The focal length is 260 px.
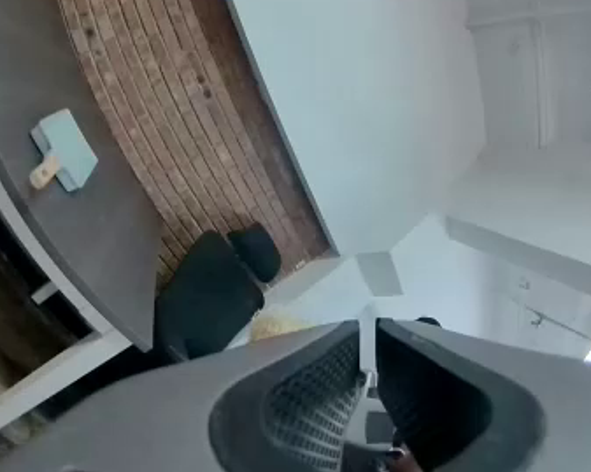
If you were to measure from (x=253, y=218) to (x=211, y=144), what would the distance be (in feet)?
1.366

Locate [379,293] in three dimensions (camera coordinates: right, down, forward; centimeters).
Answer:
(52.9, 38.7, 165.7)

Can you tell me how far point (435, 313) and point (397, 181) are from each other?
4.012 ft

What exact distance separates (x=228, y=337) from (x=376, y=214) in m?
1.024

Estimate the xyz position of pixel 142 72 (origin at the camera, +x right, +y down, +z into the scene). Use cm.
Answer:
(-66.1, -63.1, 93.5)

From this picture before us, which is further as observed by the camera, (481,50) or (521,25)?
(481,50)

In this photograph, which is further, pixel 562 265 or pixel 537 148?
pixel 537 148

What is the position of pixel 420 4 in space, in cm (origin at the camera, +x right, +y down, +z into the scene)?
(68.7, -139.6, 110.4)

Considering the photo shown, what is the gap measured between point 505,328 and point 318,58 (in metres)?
4.017

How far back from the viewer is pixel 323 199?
133.6cm

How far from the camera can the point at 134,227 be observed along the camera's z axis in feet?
2.672

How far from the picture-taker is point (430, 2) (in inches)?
44.28

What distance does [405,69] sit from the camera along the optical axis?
1.239 meters

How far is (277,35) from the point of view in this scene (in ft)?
3.102

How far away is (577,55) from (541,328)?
10.247 ft

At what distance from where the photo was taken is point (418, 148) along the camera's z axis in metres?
1.479

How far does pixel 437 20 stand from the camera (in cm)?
119.0

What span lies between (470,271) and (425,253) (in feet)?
3.315

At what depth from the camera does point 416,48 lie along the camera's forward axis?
3.991 feet

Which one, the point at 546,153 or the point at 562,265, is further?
the point at 546,153

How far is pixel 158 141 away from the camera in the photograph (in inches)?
42.11
